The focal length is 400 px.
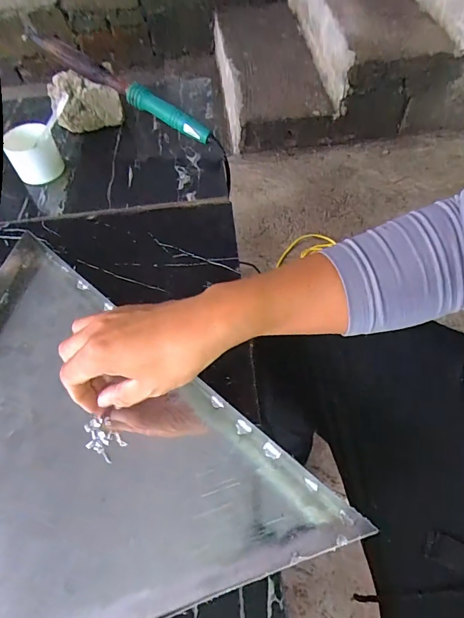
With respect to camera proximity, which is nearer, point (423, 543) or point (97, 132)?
point (423, 543)

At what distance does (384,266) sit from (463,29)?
155.6 centimetres

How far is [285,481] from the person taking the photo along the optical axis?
12.70 inches

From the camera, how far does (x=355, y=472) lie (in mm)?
382

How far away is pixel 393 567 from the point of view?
0.330m

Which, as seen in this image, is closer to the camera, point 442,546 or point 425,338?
point 442,546

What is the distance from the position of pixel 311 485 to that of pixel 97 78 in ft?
1.933

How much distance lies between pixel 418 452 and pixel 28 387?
37.8 cm

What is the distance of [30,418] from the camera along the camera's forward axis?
1.191 feet

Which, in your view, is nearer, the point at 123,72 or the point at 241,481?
the point at 241,481

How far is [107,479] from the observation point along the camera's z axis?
33.0cm

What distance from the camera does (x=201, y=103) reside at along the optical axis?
66.1 cm

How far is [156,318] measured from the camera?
30.6 centimetres

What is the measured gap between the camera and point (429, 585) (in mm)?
318

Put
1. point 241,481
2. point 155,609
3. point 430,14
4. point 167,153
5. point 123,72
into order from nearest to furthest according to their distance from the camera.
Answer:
1. point 155,609
2. point 241,481
3. point 167,153
4. point 430,14
5. point 123,72

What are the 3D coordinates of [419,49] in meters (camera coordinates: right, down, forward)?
(0.623, -0.861, 1.315)

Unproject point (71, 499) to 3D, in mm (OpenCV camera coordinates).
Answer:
(-130, 155, 321)

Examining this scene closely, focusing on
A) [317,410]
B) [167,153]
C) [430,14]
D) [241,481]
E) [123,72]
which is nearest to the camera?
[241,481]

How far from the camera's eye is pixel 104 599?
0.281 meters

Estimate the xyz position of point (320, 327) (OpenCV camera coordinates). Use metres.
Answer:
(0.077, 0.016, 0.345)

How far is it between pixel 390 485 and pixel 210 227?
343 millimetres

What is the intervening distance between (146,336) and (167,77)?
2350mm

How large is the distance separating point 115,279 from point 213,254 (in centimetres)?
11.6
